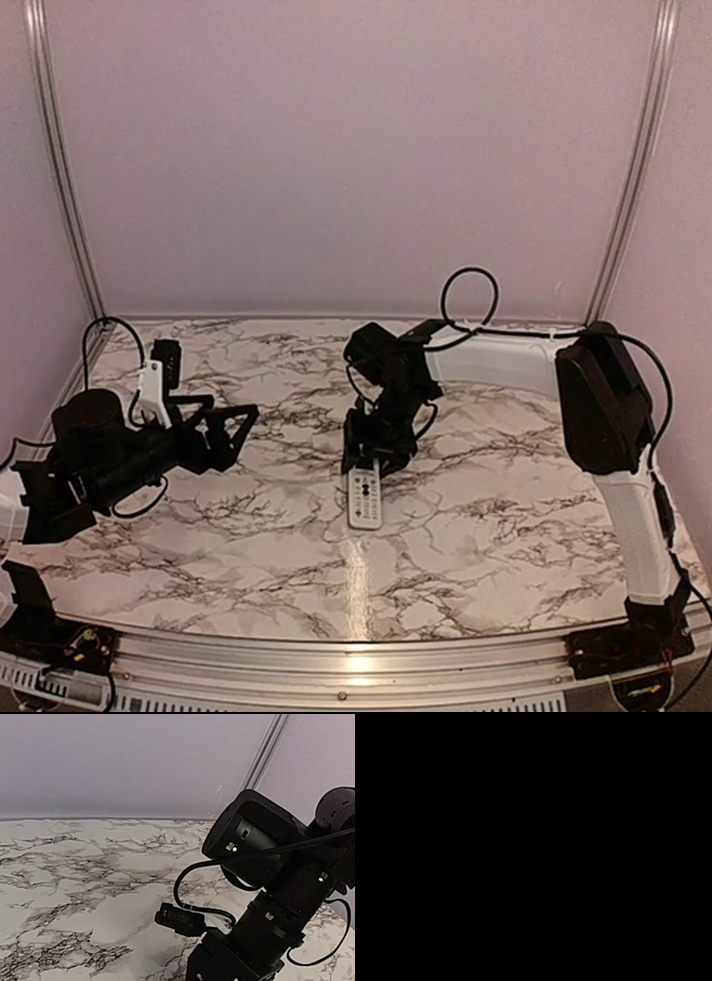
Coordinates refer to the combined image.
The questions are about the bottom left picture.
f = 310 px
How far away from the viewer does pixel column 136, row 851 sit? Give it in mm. 591
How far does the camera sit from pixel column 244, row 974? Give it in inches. 9.6
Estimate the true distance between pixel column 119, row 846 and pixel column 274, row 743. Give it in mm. 572
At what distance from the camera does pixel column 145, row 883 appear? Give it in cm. 51.4
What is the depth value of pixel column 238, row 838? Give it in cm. 24.3
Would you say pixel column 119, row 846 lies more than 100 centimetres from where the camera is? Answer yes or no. no
